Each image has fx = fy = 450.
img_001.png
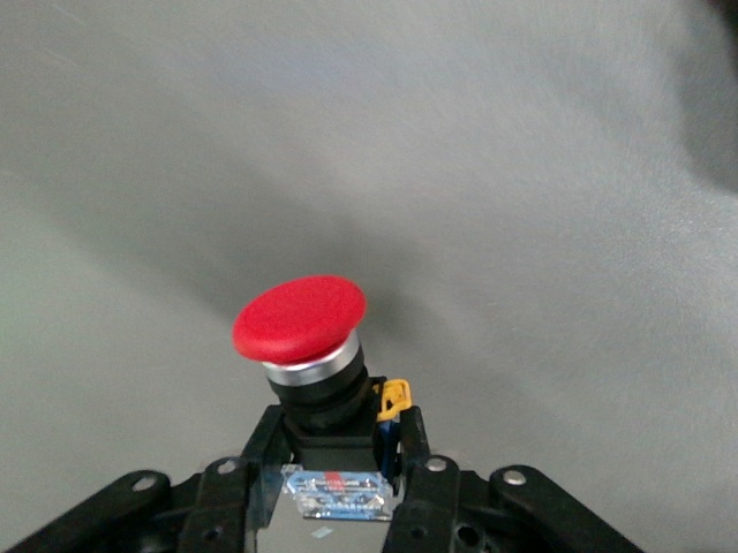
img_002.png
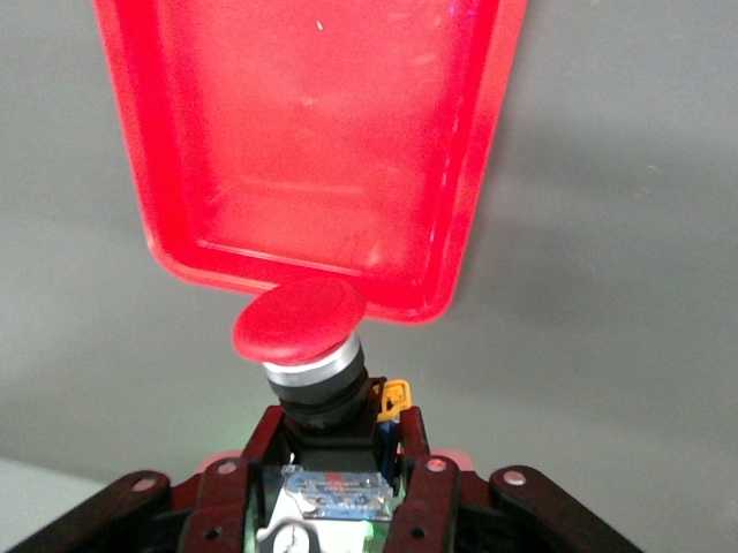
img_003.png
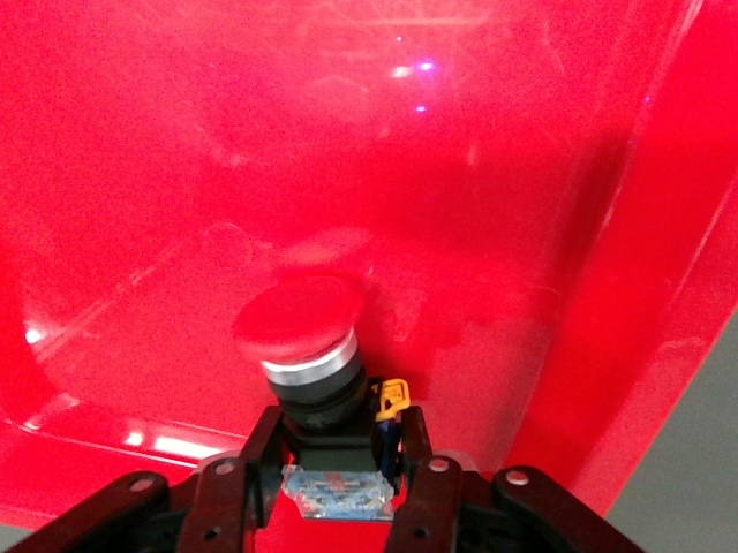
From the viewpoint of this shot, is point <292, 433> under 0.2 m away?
yes
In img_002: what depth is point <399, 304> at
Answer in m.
0.382
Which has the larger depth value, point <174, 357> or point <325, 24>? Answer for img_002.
point <174, 357>
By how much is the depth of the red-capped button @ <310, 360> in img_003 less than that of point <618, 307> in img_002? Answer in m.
0.252
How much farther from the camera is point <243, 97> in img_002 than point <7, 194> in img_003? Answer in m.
0.187
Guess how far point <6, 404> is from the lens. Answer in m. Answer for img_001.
0.286
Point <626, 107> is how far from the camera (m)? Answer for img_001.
0.139
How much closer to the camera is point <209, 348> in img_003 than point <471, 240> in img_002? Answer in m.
0.198
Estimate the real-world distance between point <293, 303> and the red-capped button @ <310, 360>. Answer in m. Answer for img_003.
0.018
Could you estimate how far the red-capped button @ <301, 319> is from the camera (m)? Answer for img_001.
0.124
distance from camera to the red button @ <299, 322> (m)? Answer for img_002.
0.121
